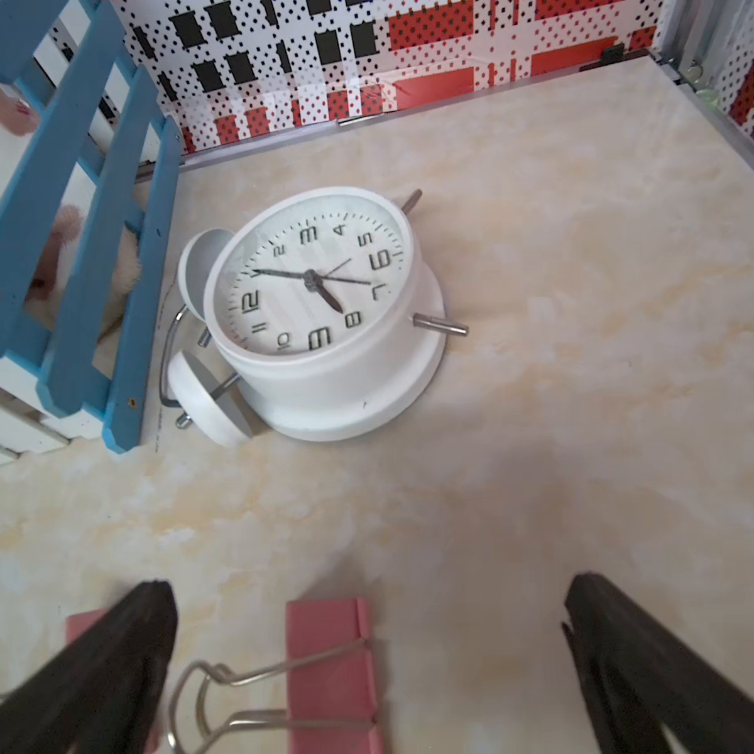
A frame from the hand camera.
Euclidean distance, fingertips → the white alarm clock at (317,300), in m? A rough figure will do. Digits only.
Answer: 0.13
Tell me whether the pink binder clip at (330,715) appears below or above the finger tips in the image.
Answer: below
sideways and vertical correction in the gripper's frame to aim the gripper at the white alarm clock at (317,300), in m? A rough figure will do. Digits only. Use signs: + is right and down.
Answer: (-0.02, -0.03)
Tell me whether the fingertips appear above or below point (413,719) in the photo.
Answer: above
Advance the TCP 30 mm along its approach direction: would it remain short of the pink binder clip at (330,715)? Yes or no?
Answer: no
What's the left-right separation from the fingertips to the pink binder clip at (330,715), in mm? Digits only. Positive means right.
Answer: -12
